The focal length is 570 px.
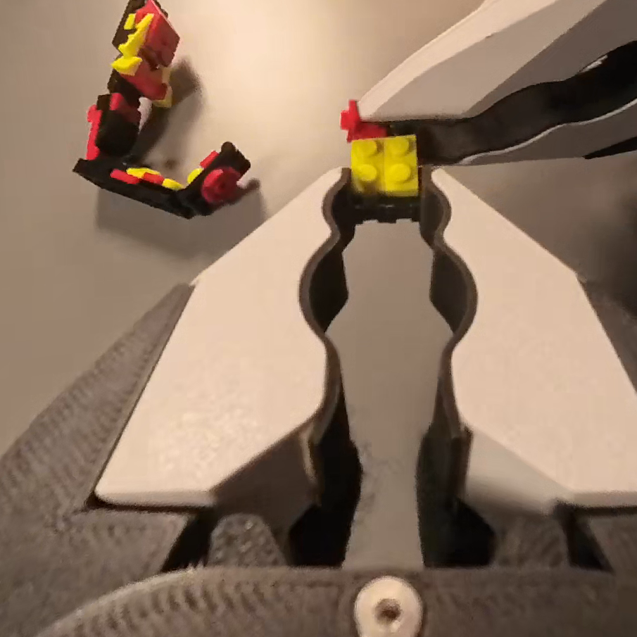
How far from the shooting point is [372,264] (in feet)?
0.66

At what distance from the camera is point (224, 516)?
0.227 feet

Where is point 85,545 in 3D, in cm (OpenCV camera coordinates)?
(-2.3, 2.2, 6.7)

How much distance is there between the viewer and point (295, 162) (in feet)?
0.74

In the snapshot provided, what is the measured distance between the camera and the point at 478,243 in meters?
0.10

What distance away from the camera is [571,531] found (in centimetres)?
6.4

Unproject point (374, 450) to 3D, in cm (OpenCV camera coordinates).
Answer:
(1.9, 3.8, 18.0)

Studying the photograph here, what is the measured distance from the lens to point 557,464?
0.07 metres

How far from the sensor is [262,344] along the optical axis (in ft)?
0.28

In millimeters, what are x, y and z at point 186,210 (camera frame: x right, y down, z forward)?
(-49, -44, 225)

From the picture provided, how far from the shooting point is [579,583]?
54 millimetres

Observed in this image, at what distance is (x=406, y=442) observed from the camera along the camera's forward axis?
0.584ft
